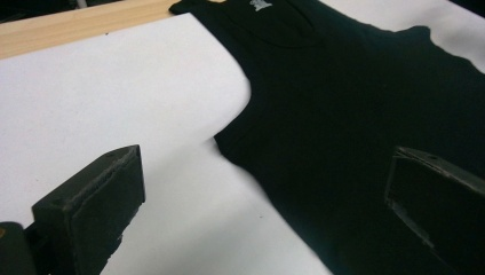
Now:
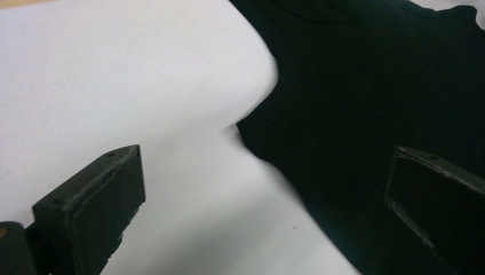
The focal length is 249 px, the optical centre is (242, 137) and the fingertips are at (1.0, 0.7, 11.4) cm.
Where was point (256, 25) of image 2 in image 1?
[235, 54]
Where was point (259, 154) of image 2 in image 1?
[232, 160]
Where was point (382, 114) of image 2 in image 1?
[340, 123]
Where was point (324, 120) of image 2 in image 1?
[288, 131]
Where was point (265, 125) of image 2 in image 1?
[237, 137]
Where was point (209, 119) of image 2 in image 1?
[192, 134]
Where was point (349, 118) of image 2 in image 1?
[310, 128]
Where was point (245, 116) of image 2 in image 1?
[221, 130]
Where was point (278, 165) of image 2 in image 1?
[248, 168]
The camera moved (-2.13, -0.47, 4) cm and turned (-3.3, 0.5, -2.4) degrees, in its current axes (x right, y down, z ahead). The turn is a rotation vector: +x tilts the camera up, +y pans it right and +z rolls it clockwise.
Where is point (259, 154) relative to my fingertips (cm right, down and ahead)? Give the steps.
Match in image 1: (232, 160)
Lens distortion: small
Corrected for the turn = (232, 160) rotated by (3.3, -0.5, 2.4) degrees = (229, 145)
Shift in x = 229 - 259 = -30 px
Pixels from centre = 229 - 242 = -13 px
Depth = (focal length * move right - pixels from centre * move ahead) / shift = (249 * (-2.13) - (-13) * 4) / (-30) = (-530.37 - (-52)) / (-30) = -478.37 / (-30) = 15.9 cm
Right of the camera = (x - centre x) * depth / focal length = (259 - 242) * 15.9 / 249 = 1.1 cm
Down from the camera = (y - centre y) * depth / focal length = (154 - 137) * 15.9 / 249 = 1.1 cm
From the fingertips = (right, down, depth) - fingertips = (1.1, 1.1, 15.9) - (1.0, 0.7, 11.4) = (0.1, 0.4, 4.5) cm
Is that point where the fingertips would close? no
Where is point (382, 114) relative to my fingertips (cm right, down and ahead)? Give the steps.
Match in image 1: (340, 123)
Lens distortion: small
Corrected for the turn = (340, 123) rotated by (3.3, -0.5, 2.4) degrees = (339, 113)
Shift in x = 339 - 382 = -43 px
Pixels from centre = 339 - 242 = 97 px
Depth = (focal length * move right - pixels from centre * move ahead) / shift = (249 * (-2.13) - 97 * 4) / (-43) = (-530.37 - 388) / (-43) = -918.37 / (-43) = 21.4 cm
Right of the camera = (x - centre x) * depth / focal length = (382 - 242) * 21.4 / 249 = 12.0 cm
Down from the camera = (y - centre y) * depth / focal length = (114 - 137) * 21.4 / 249 = -2.0 cm
From the fingertips = (right, down, depth) - fingertips = (12.0, -2.0, 21.4) - (1.0, 0.7, 11.4) = (11.0, -2.7, 10.0) cm
Is that point where the fingertips would close? no
